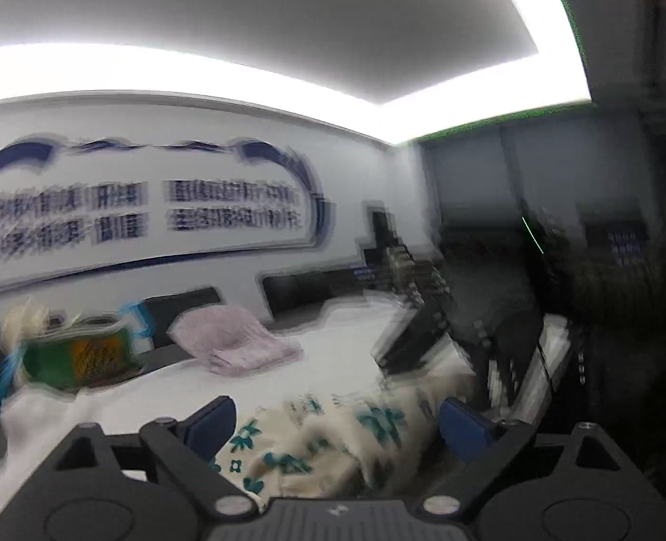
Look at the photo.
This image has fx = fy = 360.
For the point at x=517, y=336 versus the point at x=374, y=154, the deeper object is the point at x=374, y=154.
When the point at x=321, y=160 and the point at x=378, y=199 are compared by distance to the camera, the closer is the point at x=321, y=160.
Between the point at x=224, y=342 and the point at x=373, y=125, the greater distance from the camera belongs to the point at x=373, y=125.
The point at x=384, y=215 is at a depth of 4.8 metres.
